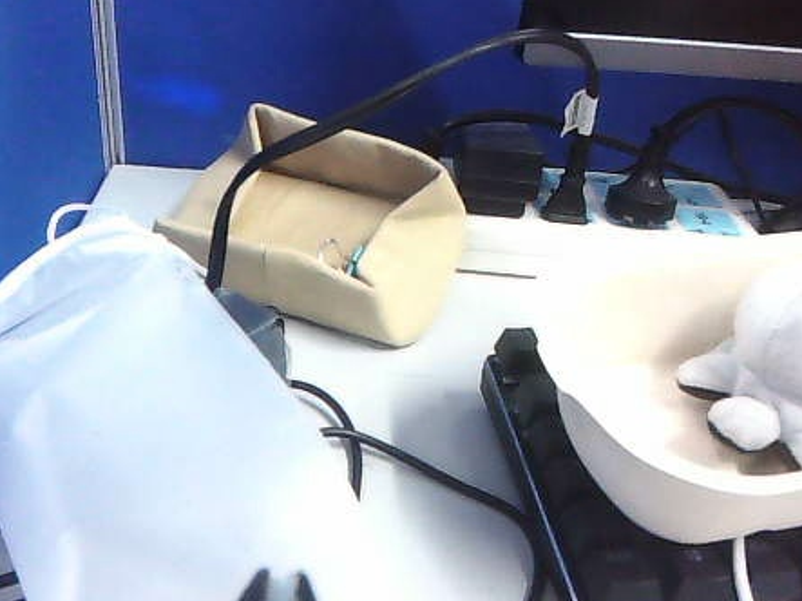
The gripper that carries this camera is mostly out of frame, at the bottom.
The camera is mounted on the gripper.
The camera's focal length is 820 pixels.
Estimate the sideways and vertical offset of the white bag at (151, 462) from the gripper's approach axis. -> Go 5.5 cm left and 9.4 cm down.
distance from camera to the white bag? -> Estimated at 24.6 cm.
